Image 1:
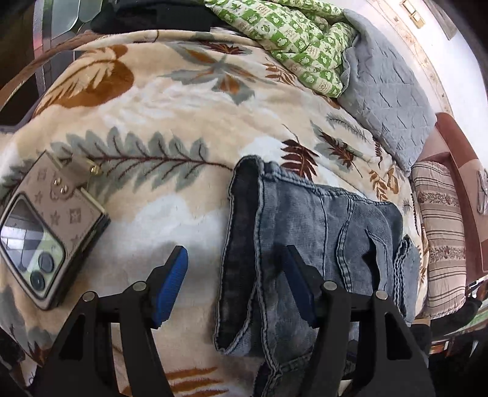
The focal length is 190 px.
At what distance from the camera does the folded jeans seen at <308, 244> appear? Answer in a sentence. I'd say 13 cm.
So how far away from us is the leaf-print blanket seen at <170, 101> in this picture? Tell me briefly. 17 cm.
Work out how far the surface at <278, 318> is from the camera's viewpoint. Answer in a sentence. It's 10 cm away.
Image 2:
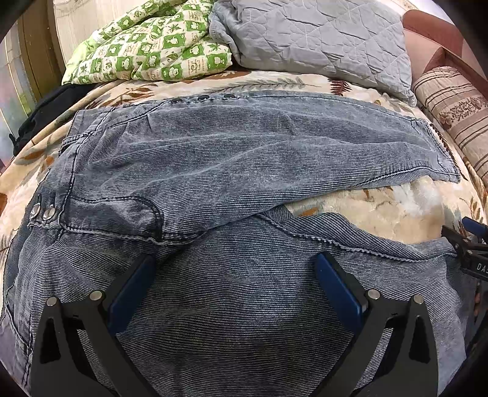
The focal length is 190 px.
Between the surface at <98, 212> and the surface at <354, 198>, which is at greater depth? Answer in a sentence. I think the surface at <354, 198>.
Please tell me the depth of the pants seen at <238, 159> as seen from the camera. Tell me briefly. Close to 13 cm.
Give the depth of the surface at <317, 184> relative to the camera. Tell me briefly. Estimated at 11 cm.
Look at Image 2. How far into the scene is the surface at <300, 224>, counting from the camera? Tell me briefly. 11 cm from the camera.
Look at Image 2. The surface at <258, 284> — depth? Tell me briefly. Looks like 10 cm.
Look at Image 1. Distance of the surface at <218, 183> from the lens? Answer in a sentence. That's 16 cm.
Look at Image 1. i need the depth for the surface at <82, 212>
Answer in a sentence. I'd estimate 8 cm.
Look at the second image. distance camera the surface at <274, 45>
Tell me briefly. Estimated at 28 cm.
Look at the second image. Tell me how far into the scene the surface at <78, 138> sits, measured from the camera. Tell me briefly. Approximately 15 cm.
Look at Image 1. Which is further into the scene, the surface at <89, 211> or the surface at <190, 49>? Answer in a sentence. It's the surface at <190, 49>.
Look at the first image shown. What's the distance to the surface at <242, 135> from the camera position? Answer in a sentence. I'd say 20 cm.
